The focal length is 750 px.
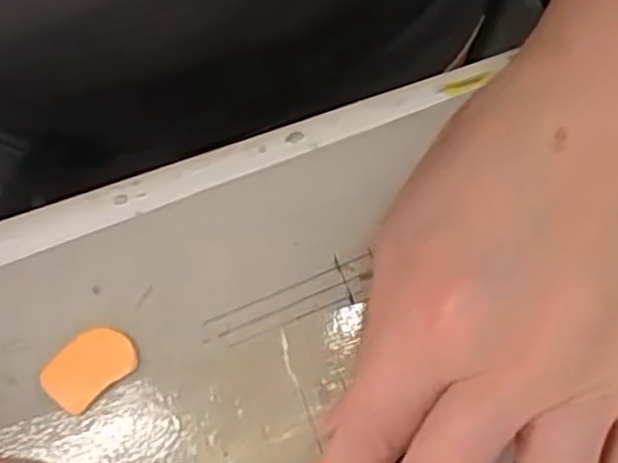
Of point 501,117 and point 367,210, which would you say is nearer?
point 501,117

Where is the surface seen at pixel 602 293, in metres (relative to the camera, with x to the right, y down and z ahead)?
(0.071, 0.015, 0.179)

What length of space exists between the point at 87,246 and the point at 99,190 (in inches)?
0.73

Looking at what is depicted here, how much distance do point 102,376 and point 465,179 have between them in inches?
4.68

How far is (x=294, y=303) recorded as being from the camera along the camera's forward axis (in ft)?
0.759

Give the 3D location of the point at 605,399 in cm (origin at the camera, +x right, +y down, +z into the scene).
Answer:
(7.1, 4.0, 17.6)

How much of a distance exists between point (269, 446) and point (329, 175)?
84 millimetres

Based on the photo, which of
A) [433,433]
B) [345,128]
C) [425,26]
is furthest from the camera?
[425,26]

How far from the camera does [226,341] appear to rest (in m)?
0.228

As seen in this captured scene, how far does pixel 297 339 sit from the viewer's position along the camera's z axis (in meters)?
0.228

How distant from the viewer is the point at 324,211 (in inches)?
9.38

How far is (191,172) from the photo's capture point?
243 mm

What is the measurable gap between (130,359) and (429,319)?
0.095 meters

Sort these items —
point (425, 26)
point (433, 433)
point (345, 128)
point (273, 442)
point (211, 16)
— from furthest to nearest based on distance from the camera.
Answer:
point (425, 26) > point (211, 16) > point (345, 128) > point (273, 442) > point (433, 433)

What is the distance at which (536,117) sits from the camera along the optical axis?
187mm

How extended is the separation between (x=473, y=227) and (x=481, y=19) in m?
0.266

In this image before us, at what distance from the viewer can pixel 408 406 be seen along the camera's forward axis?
0.612 feet

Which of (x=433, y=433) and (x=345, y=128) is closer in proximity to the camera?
(x=433, y=433)

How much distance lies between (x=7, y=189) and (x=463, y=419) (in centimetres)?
27.0

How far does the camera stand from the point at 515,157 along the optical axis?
0.600ft

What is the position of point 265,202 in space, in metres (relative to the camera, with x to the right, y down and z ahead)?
(-0.014, -0.009, 0.240)

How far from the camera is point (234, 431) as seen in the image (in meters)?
0.222

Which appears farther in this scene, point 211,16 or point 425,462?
point 211,16
